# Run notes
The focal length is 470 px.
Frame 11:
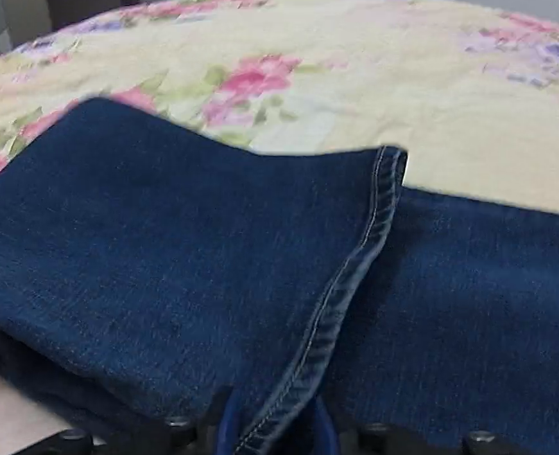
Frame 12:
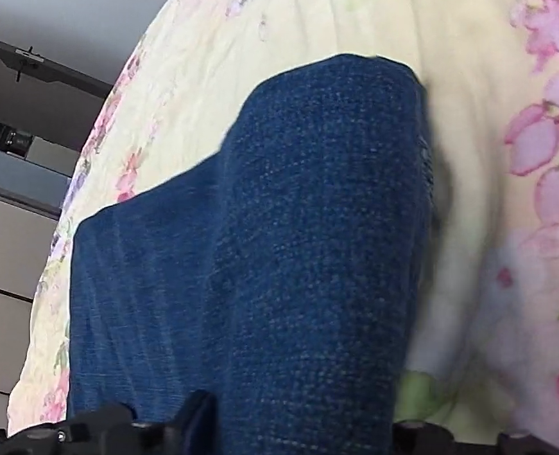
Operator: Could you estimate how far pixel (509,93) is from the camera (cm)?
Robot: about 14.8 cm
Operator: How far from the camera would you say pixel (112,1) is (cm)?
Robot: about 215.0 cm
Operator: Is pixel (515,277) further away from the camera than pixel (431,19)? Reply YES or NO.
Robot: NO
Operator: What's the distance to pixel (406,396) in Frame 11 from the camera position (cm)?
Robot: about 16.1 cm
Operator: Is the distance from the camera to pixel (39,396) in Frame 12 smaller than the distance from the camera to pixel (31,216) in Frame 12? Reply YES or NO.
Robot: YES
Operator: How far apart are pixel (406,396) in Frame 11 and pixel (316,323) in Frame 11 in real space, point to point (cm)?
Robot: about 4.3 cm
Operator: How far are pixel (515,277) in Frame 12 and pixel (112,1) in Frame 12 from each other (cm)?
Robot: about 250.6 cm
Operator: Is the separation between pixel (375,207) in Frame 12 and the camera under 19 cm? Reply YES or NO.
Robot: YES
